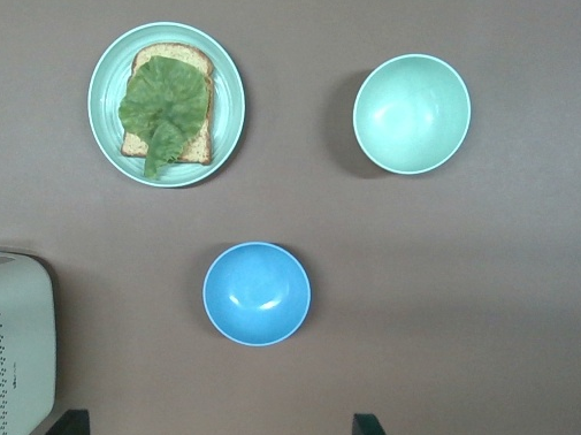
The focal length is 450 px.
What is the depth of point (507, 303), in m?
0.60
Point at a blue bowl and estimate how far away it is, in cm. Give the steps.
Position in the image: (257, 294)
Edges: (203, 294), (311, 294)
Size in pixels = 311 − 203 = 108 px
Real size ≈ 13.9 cm
Depth = focal length × real size / size in pixels = 450 × 13.9 / 108 = 57.9 cm
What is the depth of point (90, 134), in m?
0.59
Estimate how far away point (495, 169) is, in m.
0.57
